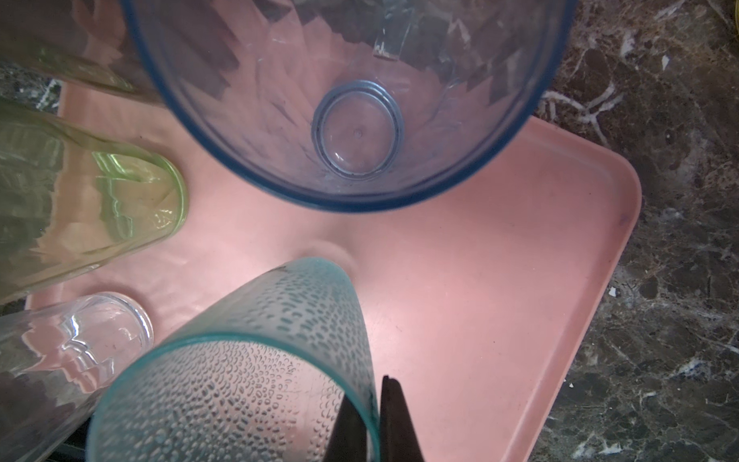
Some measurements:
Let me know the depth of the spot at x=361, y=377. I need it in cm.
~7.7cm
Let me know the depth of the spot at x=319, y=130. I need it in cm.
~18.5cm
Let me know the depth of the spot at x=93, y=361. I need it in cm.
~15.5cm
Let me know the depth of the spot at x=642, y=198. I need it in cm.
~20.4cm
Let me know the depth of the spot at x=393, y=255. I need it in cm.
~19.8cm
